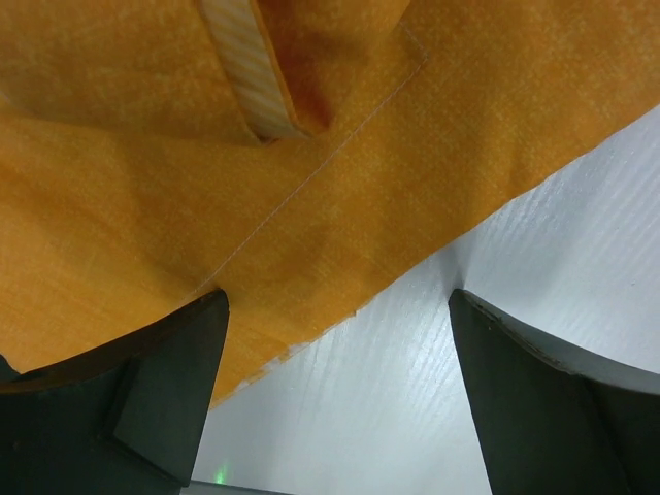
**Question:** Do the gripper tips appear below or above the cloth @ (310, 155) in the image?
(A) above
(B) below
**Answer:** B

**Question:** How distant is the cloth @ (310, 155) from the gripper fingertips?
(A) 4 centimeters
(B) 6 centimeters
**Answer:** B

